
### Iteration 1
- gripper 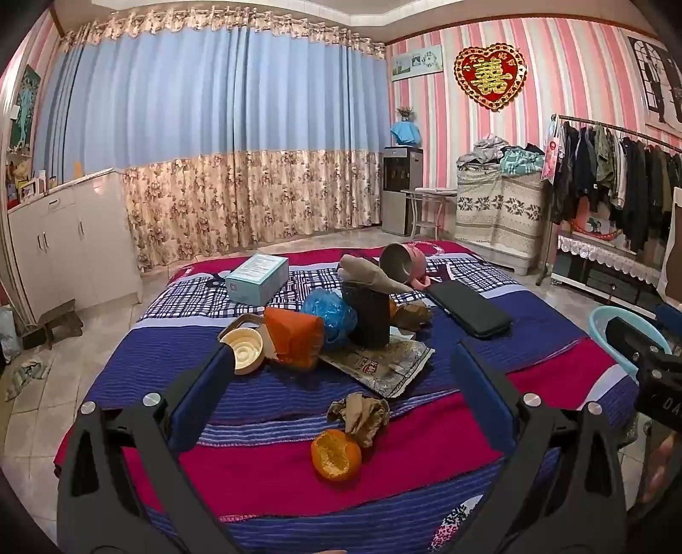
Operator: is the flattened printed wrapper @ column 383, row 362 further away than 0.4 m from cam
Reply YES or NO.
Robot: NO.
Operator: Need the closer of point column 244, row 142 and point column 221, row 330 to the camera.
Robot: point column 221, row 330
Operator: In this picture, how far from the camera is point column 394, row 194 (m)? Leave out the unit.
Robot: 2.87
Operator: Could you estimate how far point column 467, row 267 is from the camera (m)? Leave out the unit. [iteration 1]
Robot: 0.53
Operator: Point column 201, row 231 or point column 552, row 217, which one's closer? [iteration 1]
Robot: point column 552, row 217

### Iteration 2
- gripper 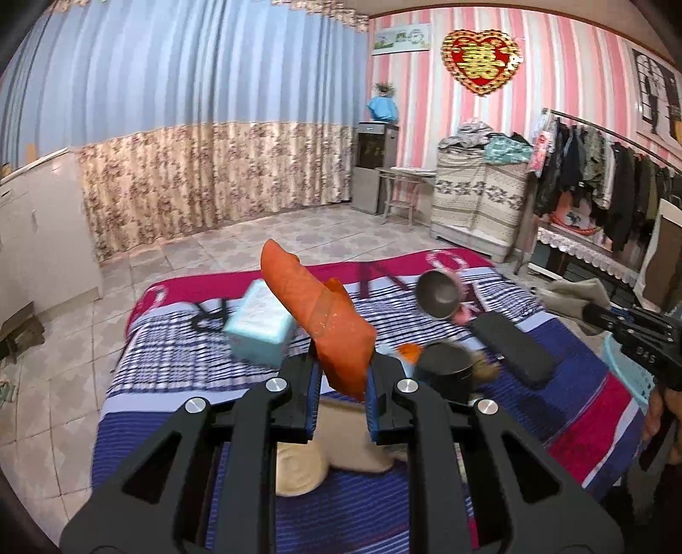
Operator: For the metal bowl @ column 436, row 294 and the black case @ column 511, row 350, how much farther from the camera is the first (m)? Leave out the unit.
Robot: 0.08

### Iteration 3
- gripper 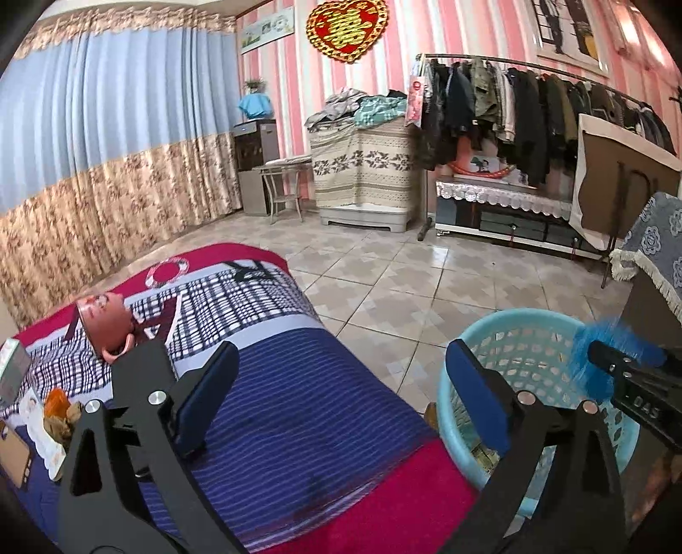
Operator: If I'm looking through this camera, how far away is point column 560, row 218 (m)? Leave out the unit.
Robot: 1.33

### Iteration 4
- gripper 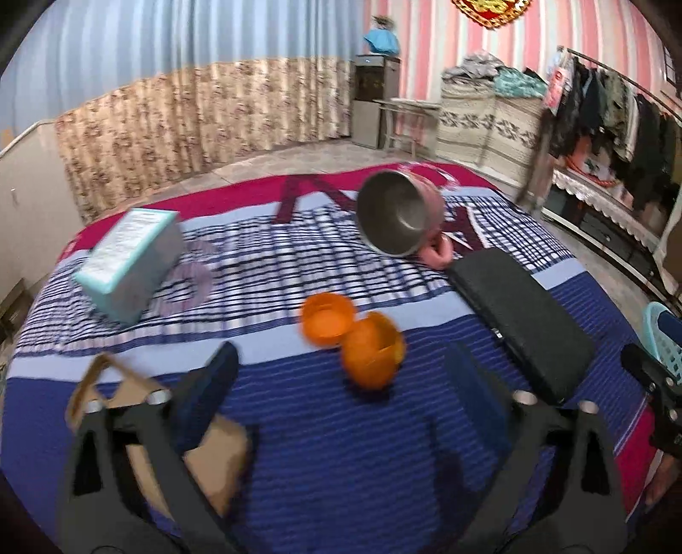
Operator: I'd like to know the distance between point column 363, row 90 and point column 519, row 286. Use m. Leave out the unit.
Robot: 2.77
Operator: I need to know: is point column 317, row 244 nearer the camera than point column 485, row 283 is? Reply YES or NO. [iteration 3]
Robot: NO.

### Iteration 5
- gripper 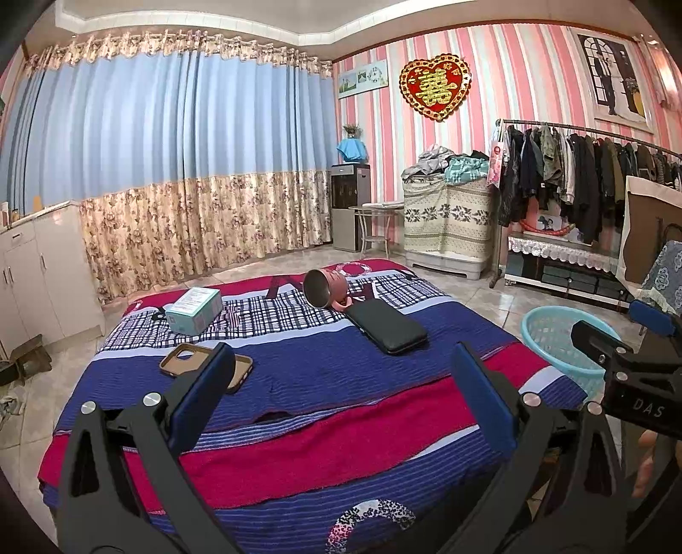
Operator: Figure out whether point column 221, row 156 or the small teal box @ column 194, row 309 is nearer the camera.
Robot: small teal box @ column 194, row 309
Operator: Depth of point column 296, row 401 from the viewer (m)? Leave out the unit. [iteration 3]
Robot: 0.19
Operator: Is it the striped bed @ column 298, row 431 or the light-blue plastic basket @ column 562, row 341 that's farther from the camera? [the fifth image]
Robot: light-blue plastic basket
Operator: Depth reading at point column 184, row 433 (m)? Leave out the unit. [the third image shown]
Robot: 0.06
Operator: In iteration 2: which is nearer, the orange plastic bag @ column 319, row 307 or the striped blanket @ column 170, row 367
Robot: orange plastic bag
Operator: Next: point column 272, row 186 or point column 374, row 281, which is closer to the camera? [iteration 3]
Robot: point column 374, row 281
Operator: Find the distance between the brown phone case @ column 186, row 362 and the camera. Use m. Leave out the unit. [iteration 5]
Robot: 0.35
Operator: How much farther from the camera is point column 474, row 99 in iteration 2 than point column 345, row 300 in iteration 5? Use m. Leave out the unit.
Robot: 1.35
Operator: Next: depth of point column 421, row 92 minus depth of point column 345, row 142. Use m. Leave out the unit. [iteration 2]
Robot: -0.50
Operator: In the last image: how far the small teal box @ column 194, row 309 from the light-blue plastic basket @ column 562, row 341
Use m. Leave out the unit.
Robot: 0.80
